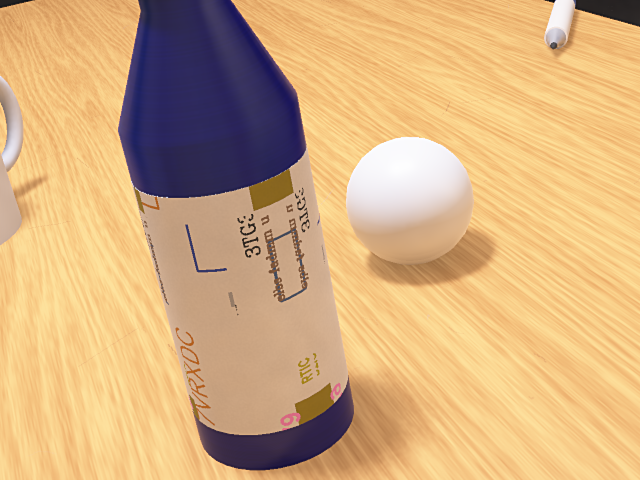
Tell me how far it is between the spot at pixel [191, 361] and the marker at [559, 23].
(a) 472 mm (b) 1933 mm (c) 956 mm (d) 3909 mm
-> a
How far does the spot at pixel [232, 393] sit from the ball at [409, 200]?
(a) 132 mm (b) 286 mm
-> a
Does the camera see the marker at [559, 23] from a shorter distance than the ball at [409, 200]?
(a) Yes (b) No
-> b
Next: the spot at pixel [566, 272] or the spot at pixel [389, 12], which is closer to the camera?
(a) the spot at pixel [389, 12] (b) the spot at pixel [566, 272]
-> b
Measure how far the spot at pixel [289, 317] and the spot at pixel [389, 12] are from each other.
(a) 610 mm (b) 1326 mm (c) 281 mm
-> a
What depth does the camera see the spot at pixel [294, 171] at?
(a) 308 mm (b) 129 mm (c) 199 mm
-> a
